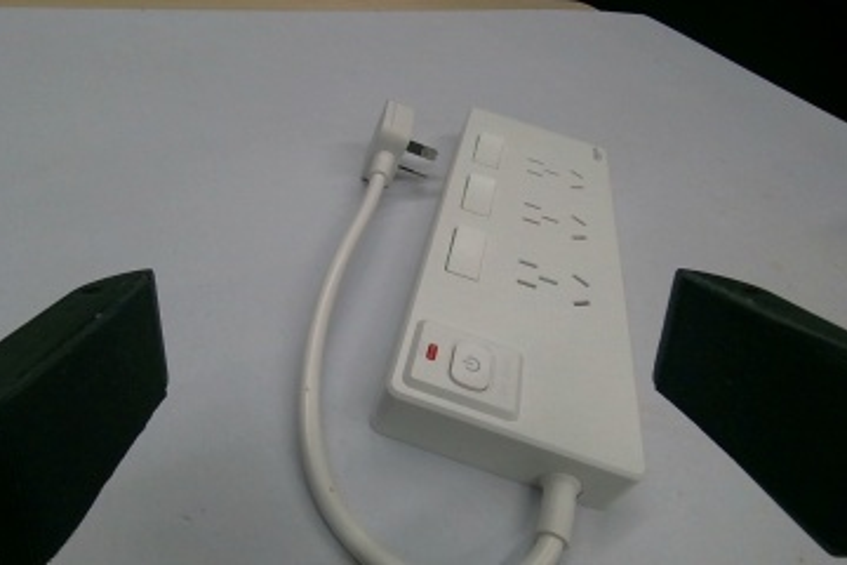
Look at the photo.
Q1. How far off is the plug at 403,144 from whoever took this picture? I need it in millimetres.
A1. The plug at 403,144 is at a depth of 257 millimetres.

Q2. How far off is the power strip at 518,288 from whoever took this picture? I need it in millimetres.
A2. The power strip at 518,288 is at a depth of 206 millimetres.

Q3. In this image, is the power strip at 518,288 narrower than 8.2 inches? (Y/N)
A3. Y

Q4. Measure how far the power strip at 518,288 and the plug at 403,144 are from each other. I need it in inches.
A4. The distance separating the power strip at 518,288 and the plug at 403,144 is roughly 3.9 inches.

